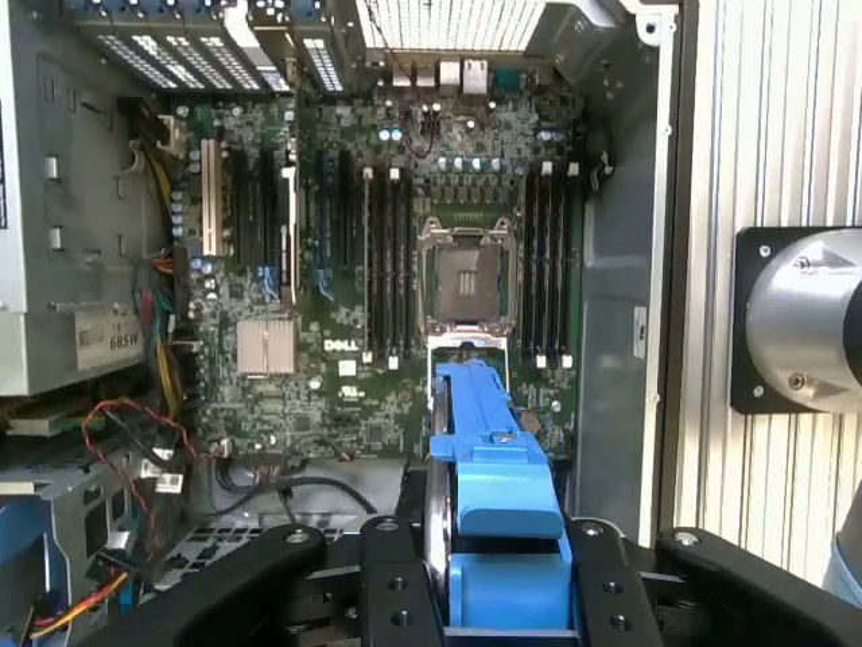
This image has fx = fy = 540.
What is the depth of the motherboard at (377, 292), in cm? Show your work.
Real size ≈ 29.0 cm
Opposite edges: (377, 93), (377, 456)
Apparent size = 456 − 93 = 363 px
Distance = focal length × real size / apparent size = 540 × 29.0 / 363 = 43.1 cm
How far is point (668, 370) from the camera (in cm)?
28.7
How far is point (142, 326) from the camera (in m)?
0.355
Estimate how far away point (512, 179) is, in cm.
42.2
